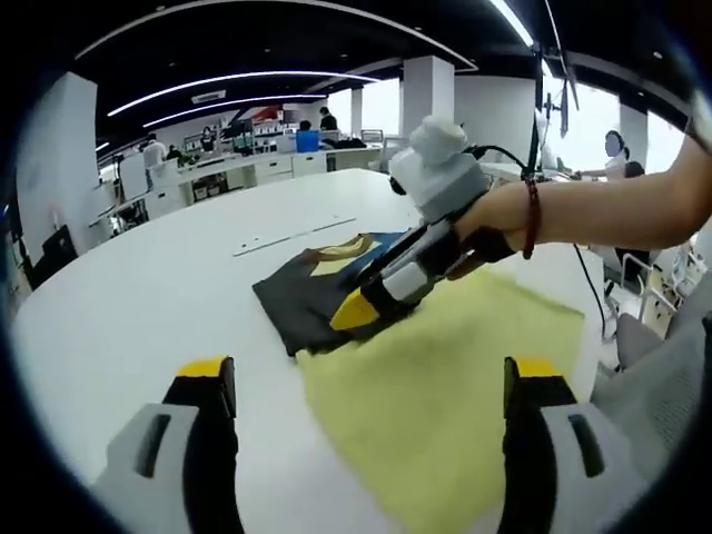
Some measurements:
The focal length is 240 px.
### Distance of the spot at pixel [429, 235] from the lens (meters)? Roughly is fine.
0.18 meters.

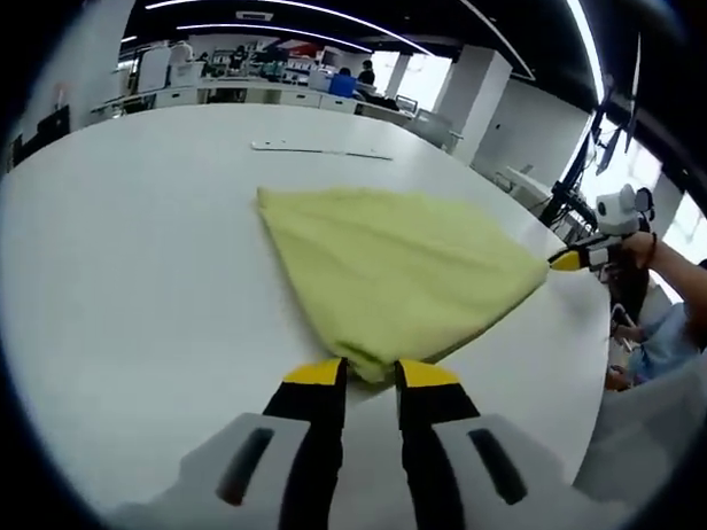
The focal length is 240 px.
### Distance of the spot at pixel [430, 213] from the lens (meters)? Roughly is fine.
0.30 meters.

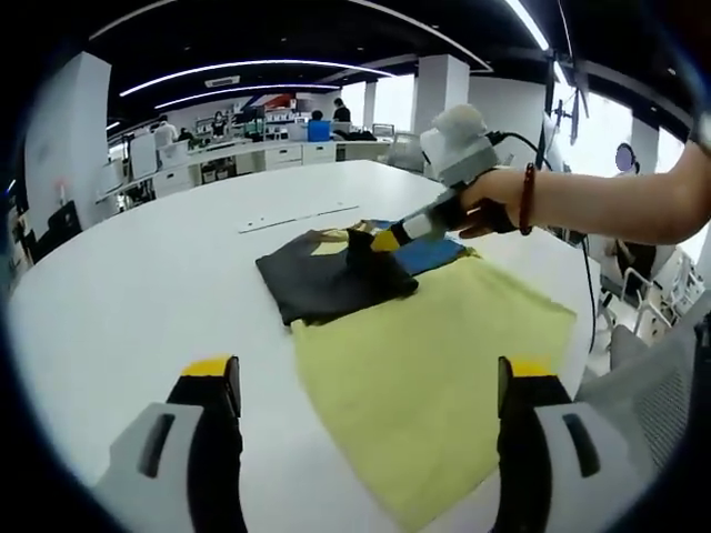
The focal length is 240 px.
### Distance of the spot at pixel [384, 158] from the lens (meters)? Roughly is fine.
2.74 meters.

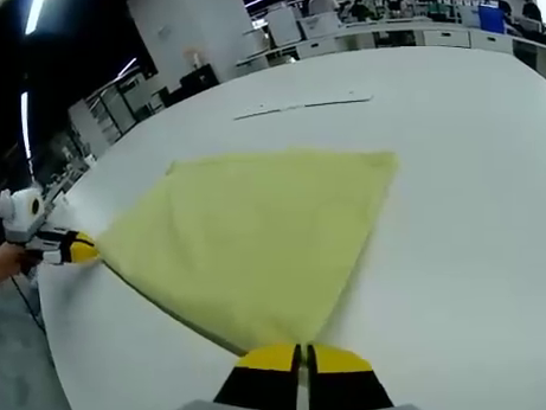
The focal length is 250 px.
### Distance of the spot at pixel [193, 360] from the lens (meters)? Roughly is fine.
0.14 meters.

